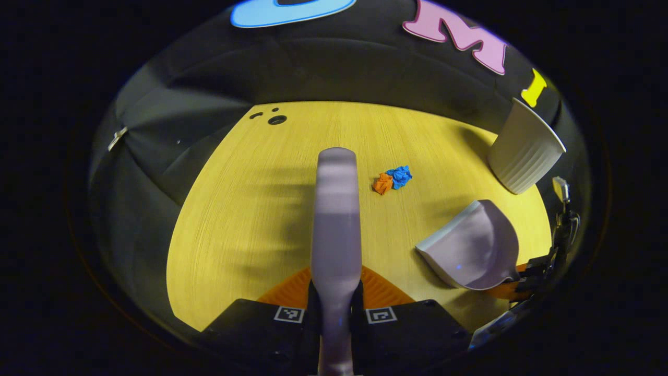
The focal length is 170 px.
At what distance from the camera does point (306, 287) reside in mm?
100

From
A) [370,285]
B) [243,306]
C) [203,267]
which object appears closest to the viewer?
[243,306]

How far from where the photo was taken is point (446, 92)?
331 millimetres

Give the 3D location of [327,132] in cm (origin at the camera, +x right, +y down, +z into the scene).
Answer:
(-1.4, -16.1, 37.9)

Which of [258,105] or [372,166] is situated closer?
[372,166]

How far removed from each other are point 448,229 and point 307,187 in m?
0.264

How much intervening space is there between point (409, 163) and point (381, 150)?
0.070 meters

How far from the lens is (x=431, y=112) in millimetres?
451

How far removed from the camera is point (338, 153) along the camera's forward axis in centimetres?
15.0

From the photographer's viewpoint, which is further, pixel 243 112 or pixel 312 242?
pixel 243 112

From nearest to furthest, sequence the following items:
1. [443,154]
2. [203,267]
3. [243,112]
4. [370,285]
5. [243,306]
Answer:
[243,306]
[370,285]
[203,267]
[443,154]
[243,112]

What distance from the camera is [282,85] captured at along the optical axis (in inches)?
15.17

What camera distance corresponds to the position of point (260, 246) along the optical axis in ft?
0.747

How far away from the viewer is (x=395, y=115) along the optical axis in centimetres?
44.3

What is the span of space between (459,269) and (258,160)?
0.452 metres

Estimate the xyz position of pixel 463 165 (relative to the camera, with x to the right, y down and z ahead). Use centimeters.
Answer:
(33.7, -7.7, 33.2)

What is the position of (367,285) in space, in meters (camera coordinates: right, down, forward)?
(0.025, 0.078, 0.102)

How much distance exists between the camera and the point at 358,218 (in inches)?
4.91

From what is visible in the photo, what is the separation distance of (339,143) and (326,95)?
23.2 centimetres

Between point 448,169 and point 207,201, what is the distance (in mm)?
535

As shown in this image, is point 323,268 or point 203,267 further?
point 203,267

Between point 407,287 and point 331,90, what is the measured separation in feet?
1.840

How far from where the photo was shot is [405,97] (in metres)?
0.408
